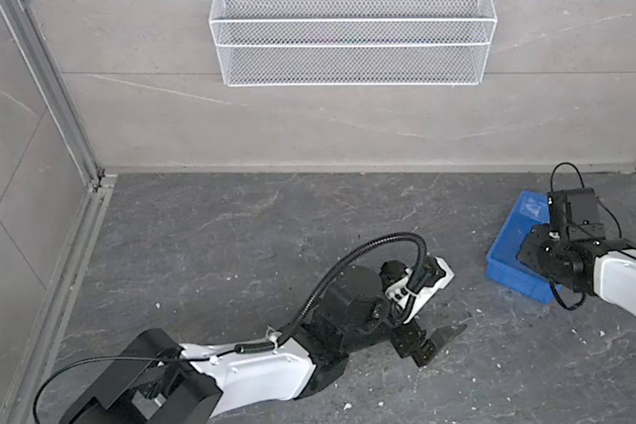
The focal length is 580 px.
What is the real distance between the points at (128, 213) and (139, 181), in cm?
8.9
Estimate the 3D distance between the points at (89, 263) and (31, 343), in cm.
17.0
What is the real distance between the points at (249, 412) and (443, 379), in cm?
31.0
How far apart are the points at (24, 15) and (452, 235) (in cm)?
84.5
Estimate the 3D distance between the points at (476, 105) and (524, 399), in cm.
56.5
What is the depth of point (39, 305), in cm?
108.2
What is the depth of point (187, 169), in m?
1.259
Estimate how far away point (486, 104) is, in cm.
114.8
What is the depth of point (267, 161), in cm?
126.2
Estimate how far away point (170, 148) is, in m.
1.228
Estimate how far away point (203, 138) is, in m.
1.215
